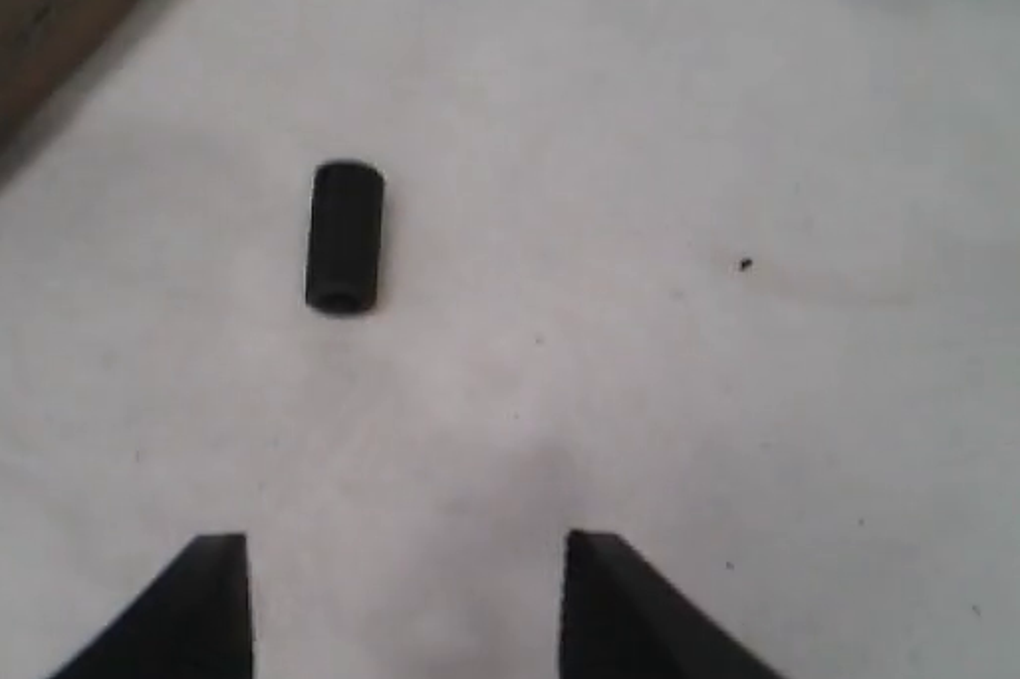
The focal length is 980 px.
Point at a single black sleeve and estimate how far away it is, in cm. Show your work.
Position in the image: (346, 239)
Opposite edges: (339, 317), (351, 162)
Size in pixels = √((351 - 339)² + (317 - 162)²) = 155 px
Real size ≈ 3.9 cm
Depth = focal length · real size / size in pixels = 980 · 3.9 / 155 = 24.7 cm
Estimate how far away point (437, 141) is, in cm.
26.2
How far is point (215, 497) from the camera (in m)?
0.23
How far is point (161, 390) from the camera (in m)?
0.24
